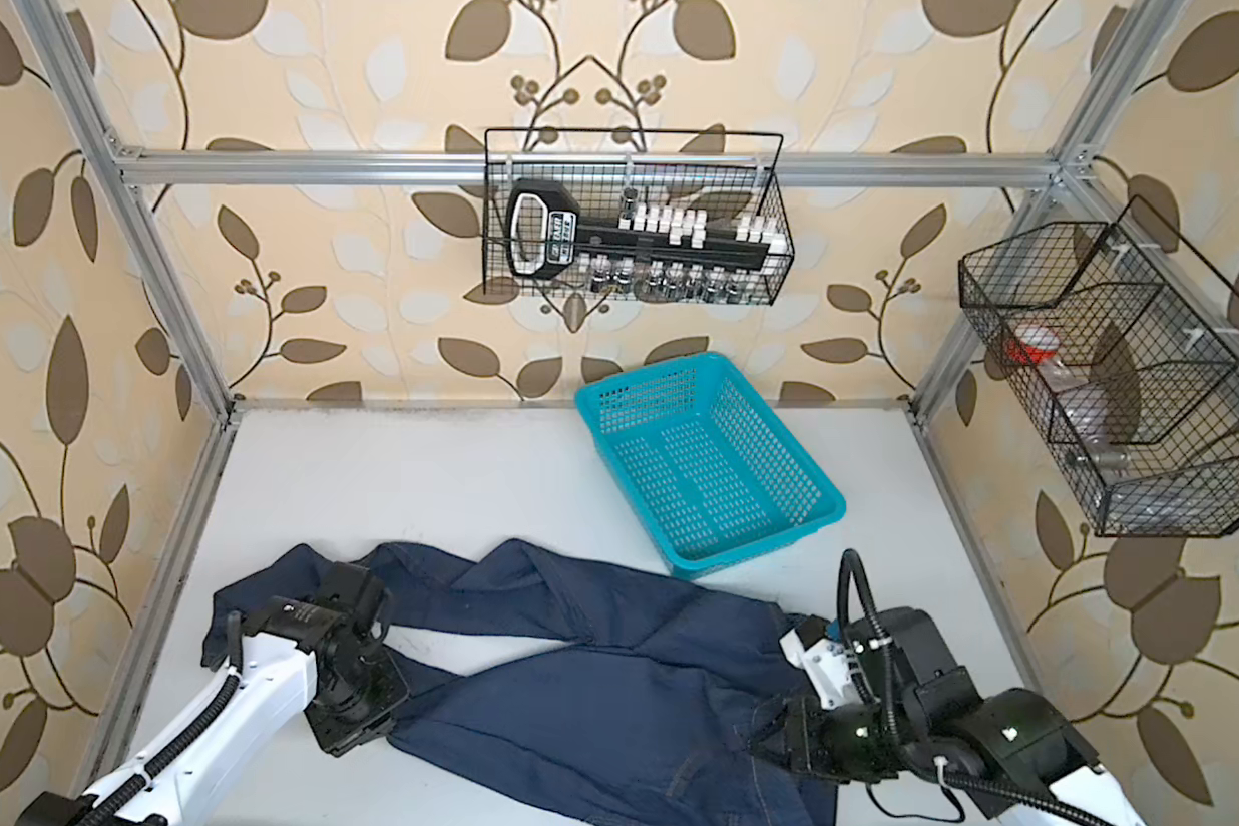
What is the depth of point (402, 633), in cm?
97.3
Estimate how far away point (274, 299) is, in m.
1.111
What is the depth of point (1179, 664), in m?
0.787
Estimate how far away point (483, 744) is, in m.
0.843
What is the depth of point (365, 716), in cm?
73.4
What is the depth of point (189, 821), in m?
0.446
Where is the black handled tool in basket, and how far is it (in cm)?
(542, 219), 84.2 cm
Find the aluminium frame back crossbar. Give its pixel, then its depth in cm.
(133, 171), 93.1 cm
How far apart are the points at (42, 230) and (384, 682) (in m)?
0.637
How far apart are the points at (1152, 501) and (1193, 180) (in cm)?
38.6
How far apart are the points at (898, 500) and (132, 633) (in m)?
1.125
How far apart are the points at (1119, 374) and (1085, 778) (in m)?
0.532
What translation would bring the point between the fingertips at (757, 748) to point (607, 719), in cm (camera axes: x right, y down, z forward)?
-13.7, 0.9, 11.7
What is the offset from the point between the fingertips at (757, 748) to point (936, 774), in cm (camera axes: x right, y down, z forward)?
6.5, -5.7, -20.7
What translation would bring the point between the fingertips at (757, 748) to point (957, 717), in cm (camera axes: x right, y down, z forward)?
8.1, -9.8, -20.6
